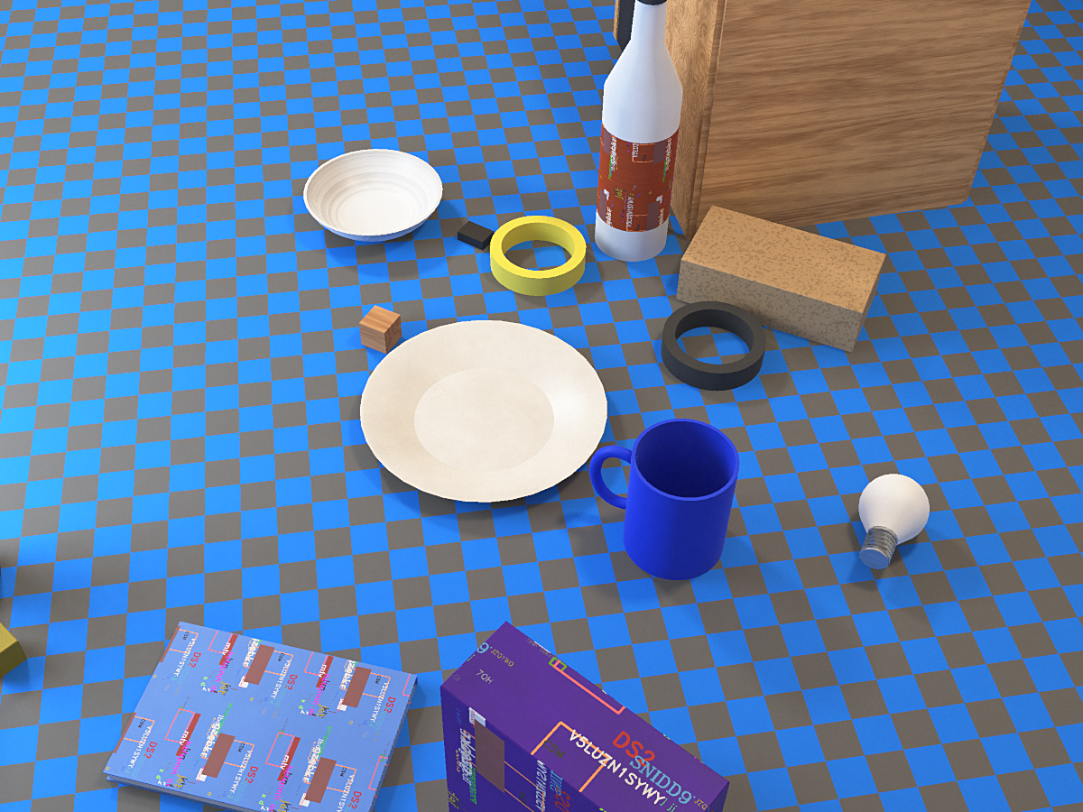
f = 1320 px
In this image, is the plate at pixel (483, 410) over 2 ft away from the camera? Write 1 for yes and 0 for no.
1

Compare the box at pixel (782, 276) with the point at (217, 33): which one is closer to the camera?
The nearer one is the box at pixel (782, 276).

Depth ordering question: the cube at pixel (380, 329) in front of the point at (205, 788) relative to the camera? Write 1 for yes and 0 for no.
0

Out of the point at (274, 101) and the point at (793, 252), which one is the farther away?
The farther one is the point at (274, 101).

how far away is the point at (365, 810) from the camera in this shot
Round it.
Roughly 3 ft from the viewpoint.

